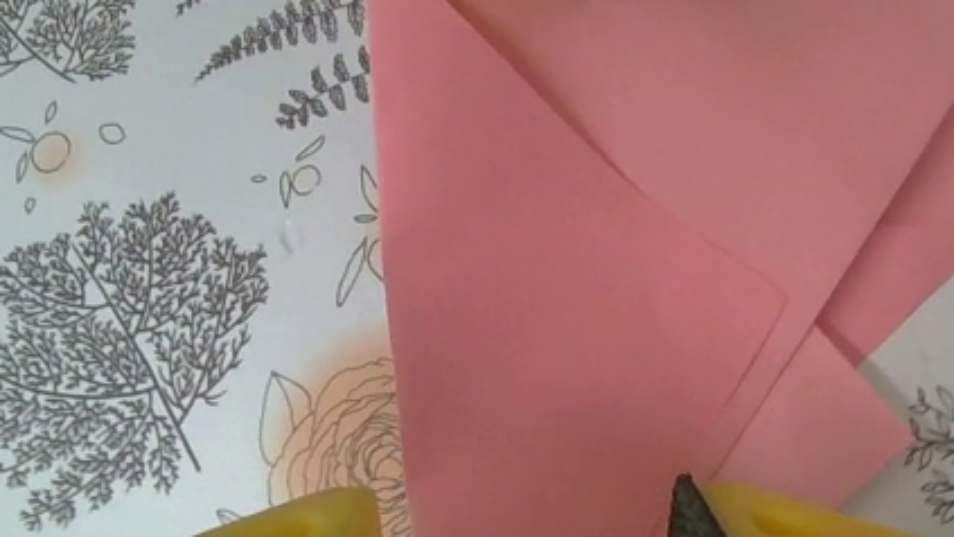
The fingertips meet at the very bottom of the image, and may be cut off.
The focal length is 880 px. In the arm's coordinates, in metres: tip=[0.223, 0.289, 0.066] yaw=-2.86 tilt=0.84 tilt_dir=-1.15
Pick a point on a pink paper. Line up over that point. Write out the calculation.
Pink paper: pixel (571, 335)
Spot straight below the gripper: (574, 530)
Offset right in the image ≈ 0.002 m
Offset up in the image ≈ 0.028 m
Image right, in the arm's axes = (cos(yaw), sin(yaw)) = (cos(-2.86), sin(-2.86)) = (-0.961, -0.278)
Image up, in the arm's axes = (-sin(yaw), cos(yaw)) = (0.278, -0.961)
Move = offset right × image right + offset up × image up = 0.002 × (-0.961, -0.278) + 0.028 × (0.278, -0.961) = (0.006, -0.027) m
New position = tip + move = (0.223, 0.289) + (0.006, -0.027) = (0.229, 0.262) m
Distance to move = √(0.006² + (-0.027)²) = 0.028 m
Lined up to begin with (within 0.02 m)? 0.028 ≥ 0.02, so no
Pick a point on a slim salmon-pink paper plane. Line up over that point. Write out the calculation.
Slim salmon-pink paper plane: pixel (677, 183)
Spot straight below the gripper: (574, 530)
Offset right in the image ≈ 0.020 m
Offset up in the image ≈ 0.051 m
Image right, in the arm's axes = (cos(yaw), sin(yaw)) = (cos(-2.86), sin(-2.86)) = (-0.961, -0.278)
Image up, in the arm's axes = (-sin(yaw), cos(yaw)) = (0.278, -0.961)
Move = offset right × image right + offset up × image up = 0.020 × (-0.961, -0.278) + 0.051 × (0.278, -0.961) = (-0.005, -0.055) m
New position = tip + move = (0.223, 0.289) + (-0.005, -0.055) = (0.218, 0.234) m
Distance to move = √((-0.005)² + (-0.055)²) = 0.055 m
Lined up to begin with (within 0.02 m)? 0.055 ≥ 0.02, so no
